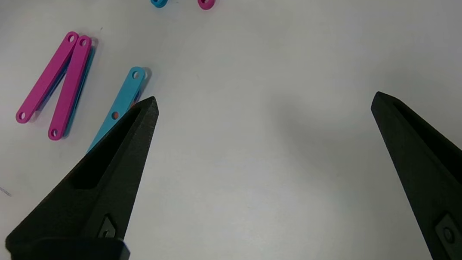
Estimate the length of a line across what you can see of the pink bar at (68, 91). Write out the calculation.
Real size ≈ 12.8 cm
Opposite edges: (54, 139), (86, 36)
Size in the image = sqrt((86 - 54)^2 + (139 - 36)^2) = 108 px
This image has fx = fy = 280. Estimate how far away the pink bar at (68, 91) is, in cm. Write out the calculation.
Distance = focal length * real size / size in the image = 280 * 12.8 / 108 = 33.2 cm
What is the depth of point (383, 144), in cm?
24.4
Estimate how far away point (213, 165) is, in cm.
27.8
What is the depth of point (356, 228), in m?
0.236
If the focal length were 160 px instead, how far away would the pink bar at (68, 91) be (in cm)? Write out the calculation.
Distance = focal length * real size / size in the image = 160 * 12.8 / 108 = 19.0 cm
